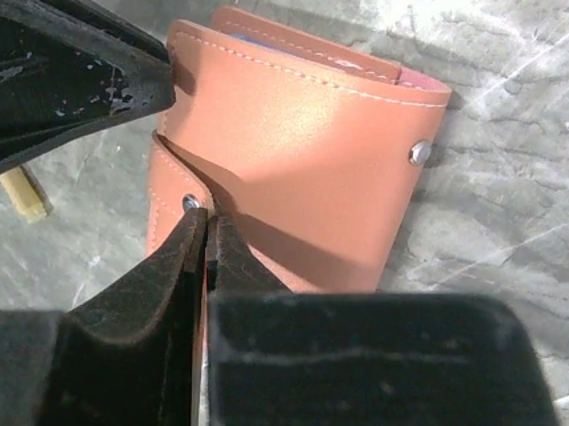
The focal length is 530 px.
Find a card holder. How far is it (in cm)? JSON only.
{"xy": [296, 133], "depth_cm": 13.2}
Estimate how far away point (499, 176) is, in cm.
12.7
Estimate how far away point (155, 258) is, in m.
0.105
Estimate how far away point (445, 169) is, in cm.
13.4
